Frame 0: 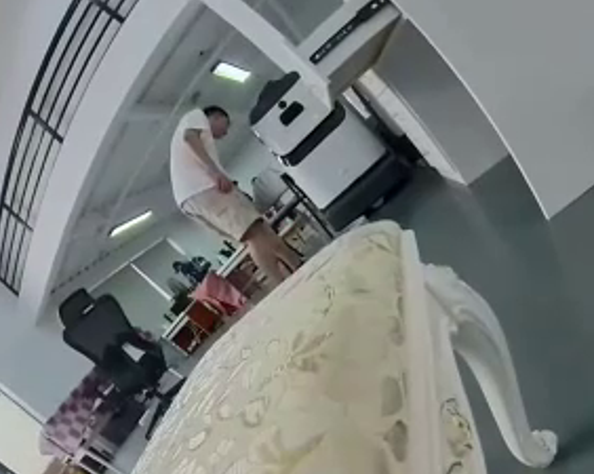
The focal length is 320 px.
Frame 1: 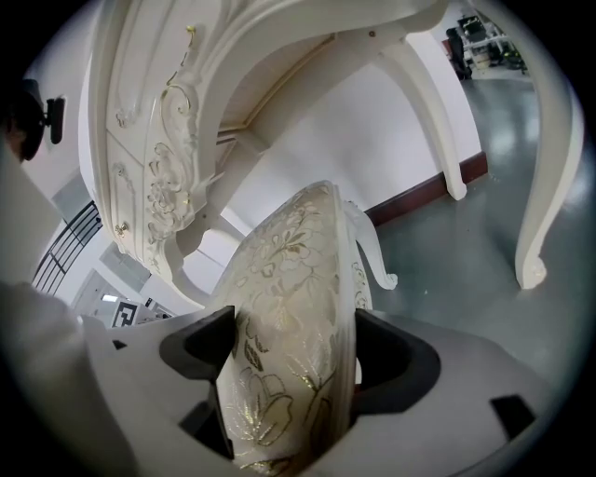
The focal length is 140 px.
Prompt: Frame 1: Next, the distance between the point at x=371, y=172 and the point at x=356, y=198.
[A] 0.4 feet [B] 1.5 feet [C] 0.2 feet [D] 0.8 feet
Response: A

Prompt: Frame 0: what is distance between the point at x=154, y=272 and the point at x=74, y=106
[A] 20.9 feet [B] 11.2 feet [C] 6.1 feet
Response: B

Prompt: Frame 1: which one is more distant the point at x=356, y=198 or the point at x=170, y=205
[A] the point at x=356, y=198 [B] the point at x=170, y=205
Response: A

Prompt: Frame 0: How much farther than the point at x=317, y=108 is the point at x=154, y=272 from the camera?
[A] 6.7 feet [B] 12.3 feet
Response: B

